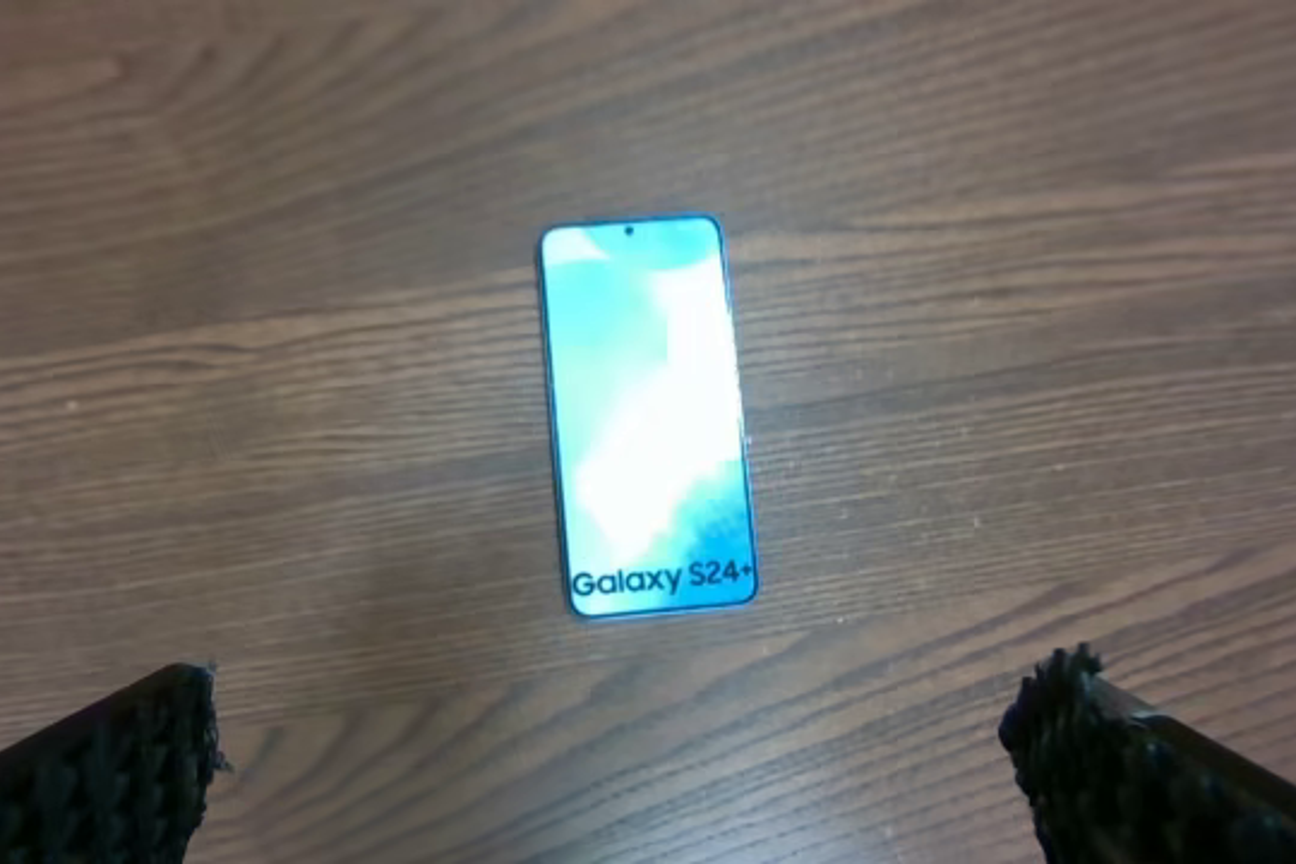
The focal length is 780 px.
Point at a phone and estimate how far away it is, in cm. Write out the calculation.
Location: (656, 526)
Edges: (631, 222), (664, 611)
Apparent size = sqrt((664 - 631)^2 + (611 - 222)^2) = 390 px
Real size ≈ 15.7 cm
Distance = focal length * real size / apparent size = 780 * 15.7 / 390 = 31.4 cm
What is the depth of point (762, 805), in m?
0.305
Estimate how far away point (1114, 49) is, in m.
0.339
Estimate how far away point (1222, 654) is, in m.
0.315
